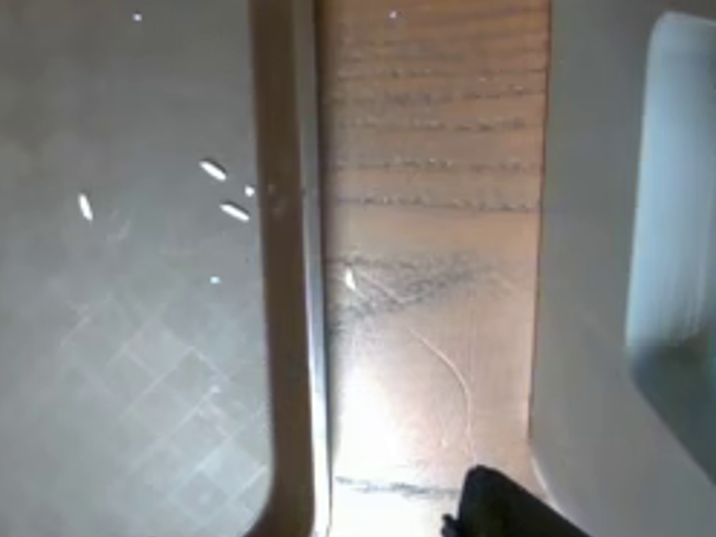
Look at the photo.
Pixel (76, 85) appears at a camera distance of 21.7 cm.
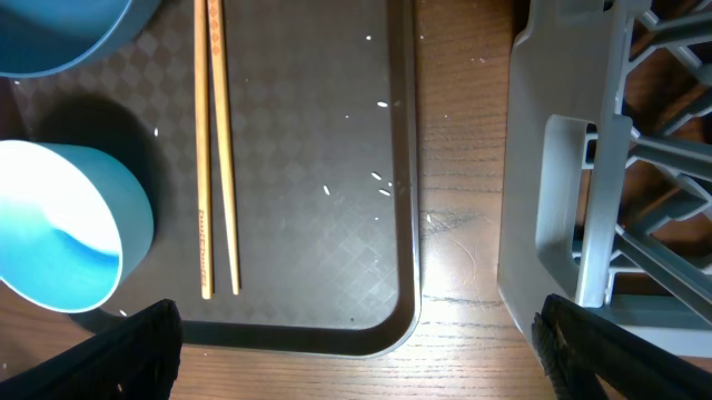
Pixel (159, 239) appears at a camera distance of 27.2 cm.
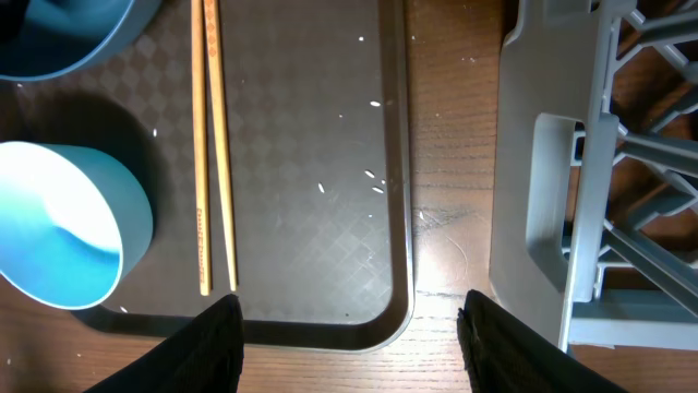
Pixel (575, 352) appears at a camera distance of 24.1 cm.
